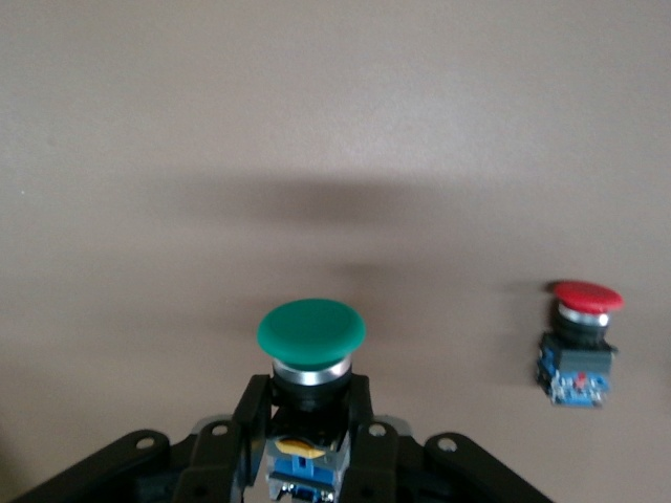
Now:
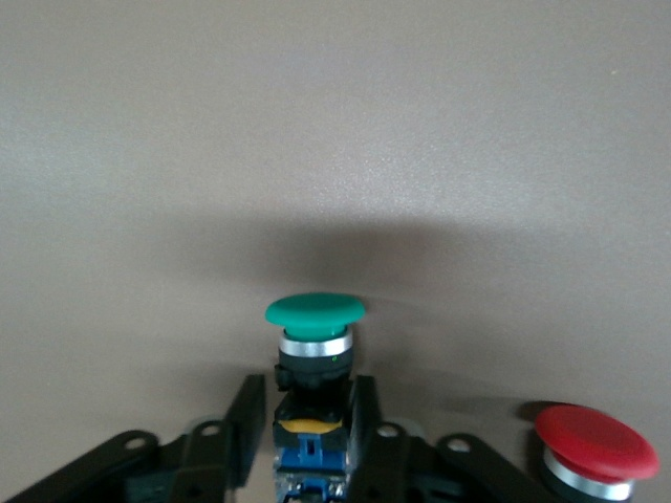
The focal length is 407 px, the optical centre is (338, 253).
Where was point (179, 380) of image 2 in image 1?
[321, 289]
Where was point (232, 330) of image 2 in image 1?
[356, 253]
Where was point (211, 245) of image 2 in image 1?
[340, 198]
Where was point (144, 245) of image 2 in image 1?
[292, 202]
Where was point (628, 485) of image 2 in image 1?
[607, 315]
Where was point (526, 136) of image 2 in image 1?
[545, 114]
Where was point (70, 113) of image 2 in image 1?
[234, 114]
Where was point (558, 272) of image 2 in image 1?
[565, 200]
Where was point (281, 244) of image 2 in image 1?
[388, 194]
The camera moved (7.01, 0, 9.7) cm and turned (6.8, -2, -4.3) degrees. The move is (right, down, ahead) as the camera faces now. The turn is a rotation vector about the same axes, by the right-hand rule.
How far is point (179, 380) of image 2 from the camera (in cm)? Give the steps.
Same point in image 1: (321, 289)
Lens distortion: small
Corrected for the turn = (321, 289) rotated by (-6.8, 2, 4.3) degrees = (331, 337)
Shift in x = 331 − 179 = 152 px
Pixels from centre = 331 − 338 = -7 px
Depth = (focal length × move right − pixels from centre × move ahead) ÷ shift = (407 × 7.01 − (-7) × 9.7) ÷ 152 = (2853.07 − (-67.9)) ÷ 152 = 2920.97 ÷ 152 = 19.2 cm
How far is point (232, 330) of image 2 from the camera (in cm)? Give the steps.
Same point in image 1: (356, 253)
Lens distortion: small
Corrected for the turn = (356, 253) rotated by (-6.8, 2, 4.3) degrees = (369, 303)
Shift in x = 369 − 232 = 137 px
Pixels from centre = 369 − 338 = 31 px
Depth = (focal length × move right − pixels from centre × move ahead) ÷ shift = (407 × 7.01 − 31 × 9.7) ÷ 137 = (2853.07 − 300.7) ÷ 137 = 2552.37 ÷ 137 = 18.6 cm
